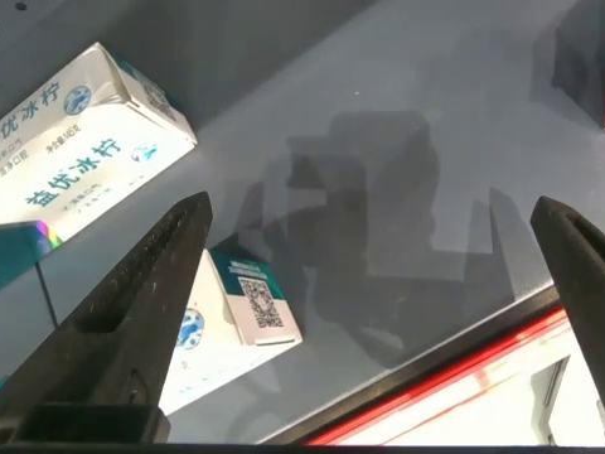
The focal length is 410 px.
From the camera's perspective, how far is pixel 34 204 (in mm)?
207

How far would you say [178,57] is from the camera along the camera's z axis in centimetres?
23.9

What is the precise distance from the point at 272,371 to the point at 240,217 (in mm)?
75

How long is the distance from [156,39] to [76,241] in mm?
124

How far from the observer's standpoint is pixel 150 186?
0.229 metres

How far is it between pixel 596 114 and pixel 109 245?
242mm

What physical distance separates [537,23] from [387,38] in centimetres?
6.6

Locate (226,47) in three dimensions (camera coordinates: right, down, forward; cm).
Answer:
(-4.1, -9.8, 22.9)

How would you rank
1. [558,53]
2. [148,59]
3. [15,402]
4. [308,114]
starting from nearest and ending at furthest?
1. [15,402]
2. [558,53]
3. [308,114]
4. [148,59]

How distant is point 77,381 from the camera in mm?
72

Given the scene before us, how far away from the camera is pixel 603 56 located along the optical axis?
0.157 m

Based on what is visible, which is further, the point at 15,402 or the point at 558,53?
the point at 558,53

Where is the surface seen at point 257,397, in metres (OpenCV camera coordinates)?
(-0.019, 0.076, 0.184)

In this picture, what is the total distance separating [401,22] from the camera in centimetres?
19.3

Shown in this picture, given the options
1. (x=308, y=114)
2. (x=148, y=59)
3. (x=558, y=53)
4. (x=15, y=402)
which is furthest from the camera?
(x=148, y=59)

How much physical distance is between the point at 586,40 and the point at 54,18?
304 mm

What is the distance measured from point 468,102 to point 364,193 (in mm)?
60

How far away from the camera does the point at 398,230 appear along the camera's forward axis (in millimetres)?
175

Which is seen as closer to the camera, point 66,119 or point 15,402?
point 15,402

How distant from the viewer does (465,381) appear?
15.9 centimetres

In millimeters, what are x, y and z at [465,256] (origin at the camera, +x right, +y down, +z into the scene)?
(67, 12, 163)

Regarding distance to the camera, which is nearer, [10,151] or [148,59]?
[10,151]

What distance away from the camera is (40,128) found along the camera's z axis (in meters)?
0.187
